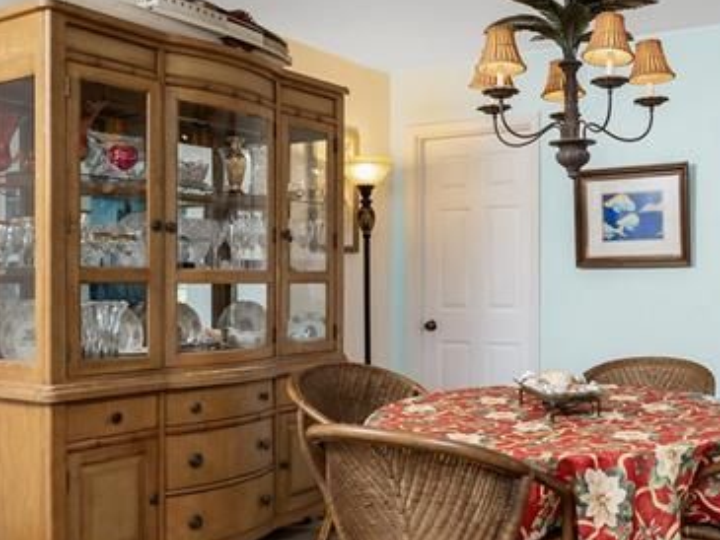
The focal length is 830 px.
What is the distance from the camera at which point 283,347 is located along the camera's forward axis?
3714 mm

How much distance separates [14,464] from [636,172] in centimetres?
297

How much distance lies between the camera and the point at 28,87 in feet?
10.1

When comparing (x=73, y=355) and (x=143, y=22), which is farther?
(x=143, y=22)

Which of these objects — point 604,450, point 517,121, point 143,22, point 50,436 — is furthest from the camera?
point 517,121

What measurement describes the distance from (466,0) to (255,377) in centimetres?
188

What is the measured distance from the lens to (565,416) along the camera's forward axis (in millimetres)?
2438

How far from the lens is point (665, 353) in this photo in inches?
159

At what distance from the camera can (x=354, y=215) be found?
485cm

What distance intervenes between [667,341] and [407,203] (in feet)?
5.99

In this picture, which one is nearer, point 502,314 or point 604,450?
point 604,450

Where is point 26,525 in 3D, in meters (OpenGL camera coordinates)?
(-1.06, -0.86, -3.05)

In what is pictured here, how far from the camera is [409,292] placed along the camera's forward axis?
5.14 m

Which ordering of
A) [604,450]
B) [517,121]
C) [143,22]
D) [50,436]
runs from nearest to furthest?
[604,450] < [50,436] < [143,22] < [517,121]

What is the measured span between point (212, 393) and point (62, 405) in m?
0.57

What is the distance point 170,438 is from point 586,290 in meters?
2.23

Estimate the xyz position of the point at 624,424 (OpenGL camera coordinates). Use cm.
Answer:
(77, -44, -227)

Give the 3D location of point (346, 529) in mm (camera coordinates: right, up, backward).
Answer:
(-13, -628, -2051)

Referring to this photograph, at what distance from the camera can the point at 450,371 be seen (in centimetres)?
493

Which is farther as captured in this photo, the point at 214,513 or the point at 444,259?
the point at 444,259

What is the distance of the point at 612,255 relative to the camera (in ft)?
13.8

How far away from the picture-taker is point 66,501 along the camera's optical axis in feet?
9.82

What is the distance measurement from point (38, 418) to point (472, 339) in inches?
98.4
